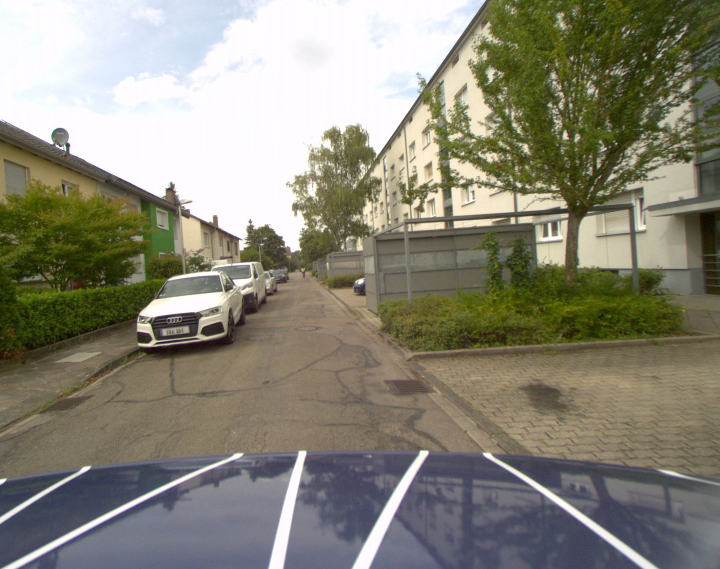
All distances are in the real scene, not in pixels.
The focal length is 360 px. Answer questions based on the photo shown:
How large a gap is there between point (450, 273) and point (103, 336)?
360 inches

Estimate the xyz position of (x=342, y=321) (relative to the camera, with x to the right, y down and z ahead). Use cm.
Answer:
(-63, 108, 1062)

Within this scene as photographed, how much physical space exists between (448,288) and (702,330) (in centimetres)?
475

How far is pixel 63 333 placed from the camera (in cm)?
665

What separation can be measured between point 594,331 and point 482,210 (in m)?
16.0

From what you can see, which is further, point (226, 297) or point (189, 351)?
point (226, 297)

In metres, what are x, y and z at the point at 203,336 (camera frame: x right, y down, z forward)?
(-2.96, 0.98, 6.35)

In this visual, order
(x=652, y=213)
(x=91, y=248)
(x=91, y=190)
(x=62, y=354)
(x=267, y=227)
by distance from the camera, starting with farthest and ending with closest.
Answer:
1. (x=267, y=227)
2. (x=91, y=190)
3. (x=652, y=213)
4. (x=91, y=248)
5. (x=62, y=354)

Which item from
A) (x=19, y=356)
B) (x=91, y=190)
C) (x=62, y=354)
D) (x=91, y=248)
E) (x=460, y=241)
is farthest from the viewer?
(x=91, y=190)

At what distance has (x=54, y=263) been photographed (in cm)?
755

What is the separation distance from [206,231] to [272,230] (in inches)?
1739

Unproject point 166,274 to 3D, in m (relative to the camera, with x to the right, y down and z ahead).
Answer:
(-8.09, -0.40, 13.77)

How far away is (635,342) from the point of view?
665cm

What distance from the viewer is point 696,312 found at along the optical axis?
31.3 ft

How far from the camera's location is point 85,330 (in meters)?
7.36

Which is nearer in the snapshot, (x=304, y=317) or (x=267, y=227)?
(x=304, y=317)

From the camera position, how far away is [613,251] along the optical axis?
13.4 meters

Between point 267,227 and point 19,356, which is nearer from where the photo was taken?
point 19,356

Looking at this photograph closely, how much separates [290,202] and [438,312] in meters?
33.5

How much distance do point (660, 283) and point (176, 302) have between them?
1256 centimetres

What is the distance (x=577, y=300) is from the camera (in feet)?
23.9

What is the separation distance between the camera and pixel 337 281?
75.3ft

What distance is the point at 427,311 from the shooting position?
7146 millimetres
